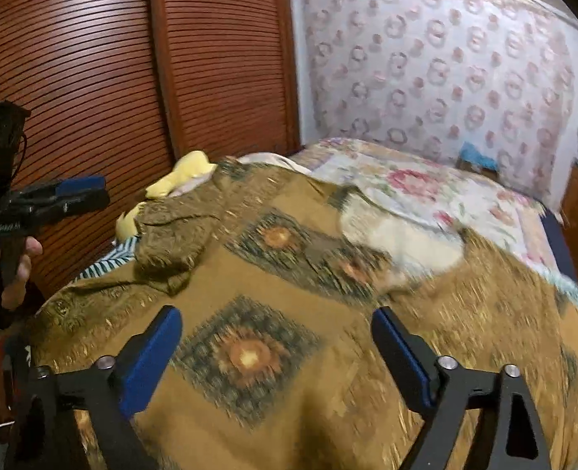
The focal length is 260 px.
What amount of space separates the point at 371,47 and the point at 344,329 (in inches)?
78.76

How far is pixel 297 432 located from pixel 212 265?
0.217 m

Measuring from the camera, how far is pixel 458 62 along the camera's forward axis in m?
1.200

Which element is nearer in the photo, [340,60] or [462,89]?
[462,89]

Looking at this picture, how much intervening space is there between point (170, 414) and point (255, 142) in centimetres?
112.9

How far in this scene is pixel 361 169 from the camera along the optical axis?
3.706 feet

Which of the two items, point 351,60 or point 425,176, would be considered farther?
point 351,60

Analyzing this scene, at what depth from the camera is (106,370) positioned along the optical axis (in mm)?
62

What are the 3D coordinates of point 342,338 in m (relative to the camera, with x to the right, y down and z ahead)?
(0.051, 0.097, 0.231)

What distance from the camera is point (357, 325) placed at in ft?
0.792

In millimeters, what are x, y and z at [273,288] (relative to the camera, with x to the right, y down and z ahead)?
(-17, 59, 288)

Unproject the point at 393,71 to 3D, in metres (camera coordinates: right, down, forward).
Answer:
(0.766, -1.173, 1.510)

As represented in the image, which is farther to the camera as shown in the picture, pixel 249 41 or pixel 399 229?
pixel 249 41

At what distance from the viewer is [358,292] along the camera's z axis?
0.278 m

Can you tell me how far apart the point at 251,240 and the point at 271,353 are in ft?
0.522

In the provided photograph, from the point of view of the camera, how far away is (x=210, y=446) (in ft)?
0.496

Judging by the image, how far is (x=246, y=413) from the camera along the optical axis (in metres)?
0.177

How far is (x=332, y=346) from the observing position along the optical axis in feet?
0.738

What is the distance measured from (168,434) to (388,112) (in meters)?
2.066

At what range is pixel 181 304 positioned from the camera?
0.888 ft

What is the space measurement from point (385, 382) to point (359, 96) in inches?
79.54

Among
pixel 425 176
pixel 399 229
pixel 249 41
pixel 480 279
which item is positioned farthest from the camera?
pixel 425 176

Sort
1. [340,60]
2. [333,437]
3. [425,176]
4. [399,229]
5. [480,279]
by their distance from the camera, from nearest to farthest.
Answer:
[333,437]
[480,279]
[399,229]
[425,176]
[340,60]
